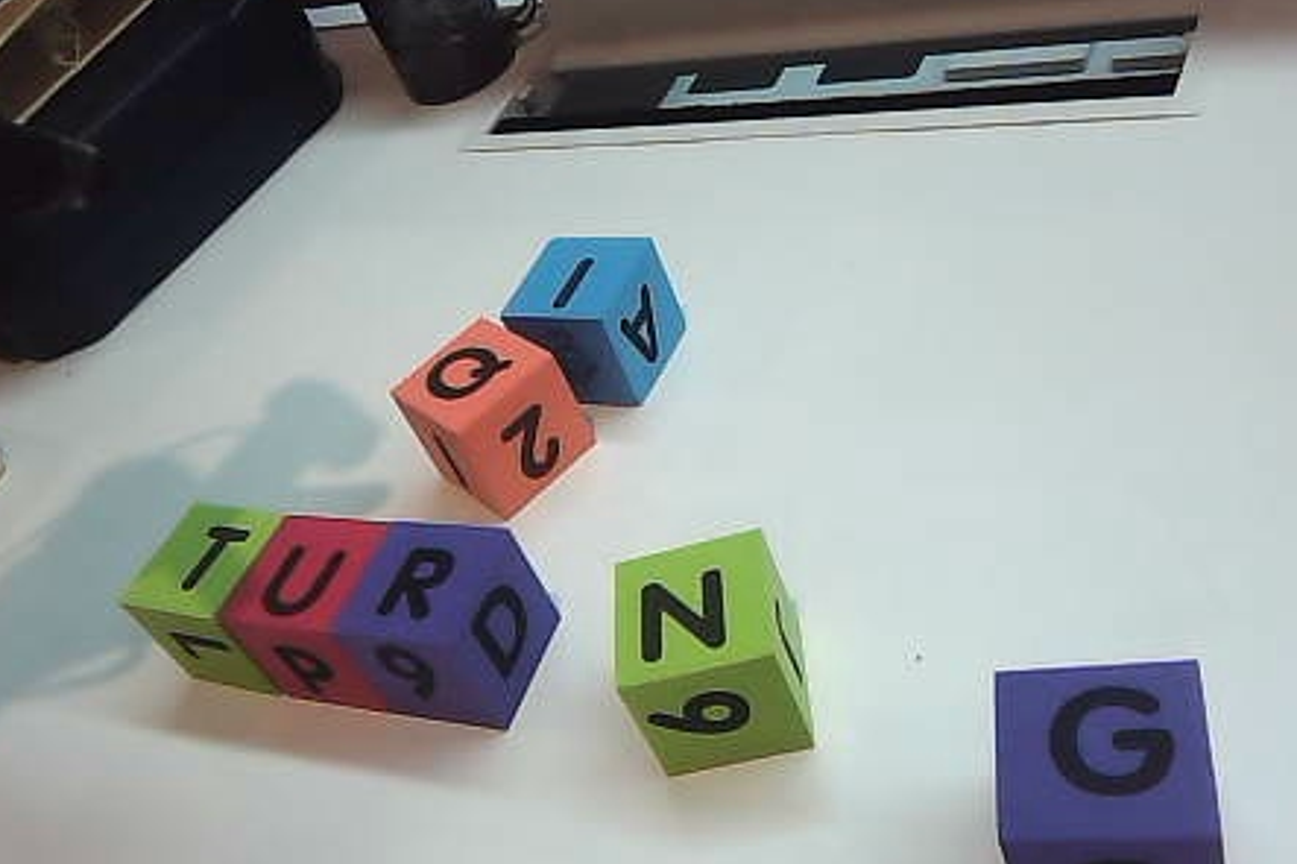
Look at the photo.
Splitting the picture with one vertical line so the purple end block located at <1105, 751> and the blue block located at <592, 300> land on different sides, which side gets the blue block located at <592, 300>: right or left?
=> Left.
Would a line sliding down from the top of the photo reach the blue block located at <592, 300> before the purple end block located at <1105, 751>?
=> Yes.
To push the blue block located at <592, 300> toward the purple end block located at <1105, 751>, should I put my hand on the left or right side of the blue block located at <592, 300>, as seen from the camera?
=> Left.
